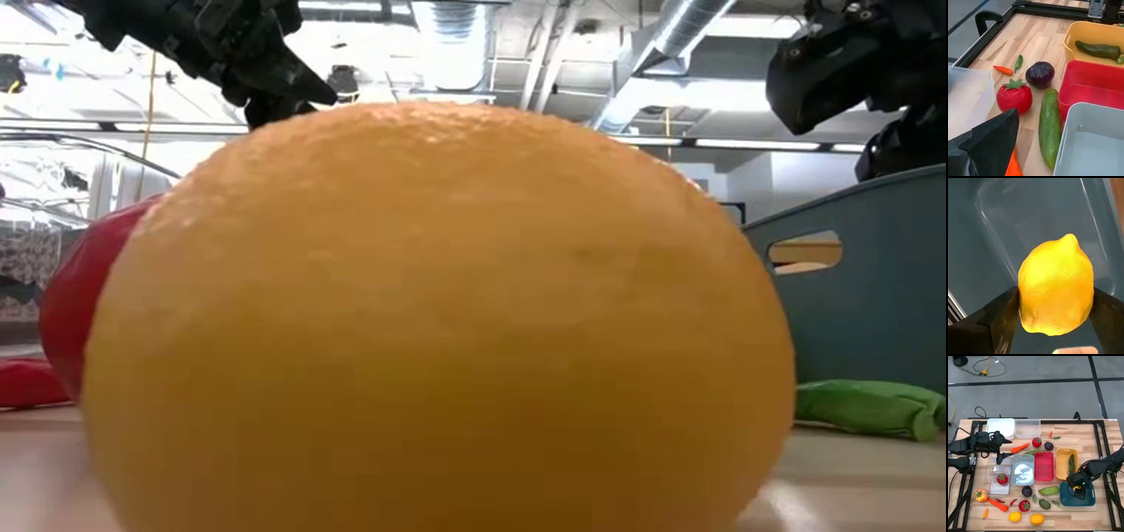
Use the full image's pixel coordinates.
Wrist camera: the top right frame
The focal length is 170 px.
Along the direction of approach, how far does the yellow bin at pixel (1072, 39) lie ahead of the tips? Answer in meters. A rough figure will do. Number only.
0.43
